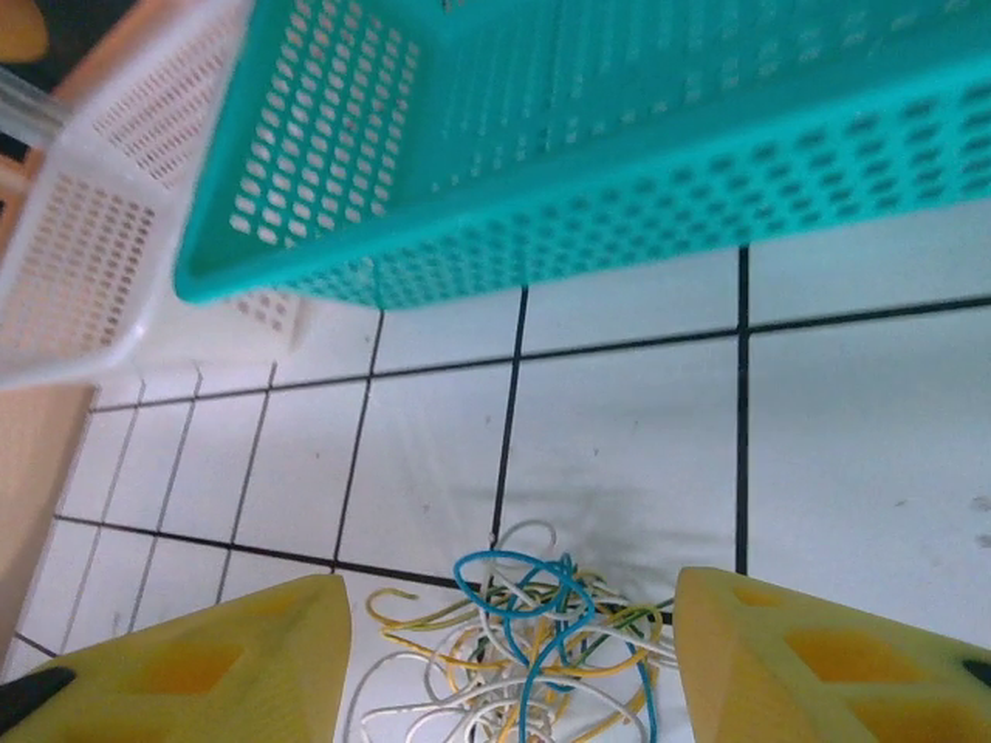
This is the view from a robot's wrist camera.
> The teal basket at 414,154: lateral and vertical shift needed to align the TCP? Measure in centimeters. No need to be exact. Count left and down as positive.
[5, -3]
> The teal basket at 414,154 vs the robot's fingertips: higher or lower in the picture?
higher
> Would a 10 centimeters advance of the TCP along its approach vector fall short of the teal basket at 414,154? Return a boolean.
true
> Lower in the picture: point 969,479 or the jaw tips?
the jaw tips
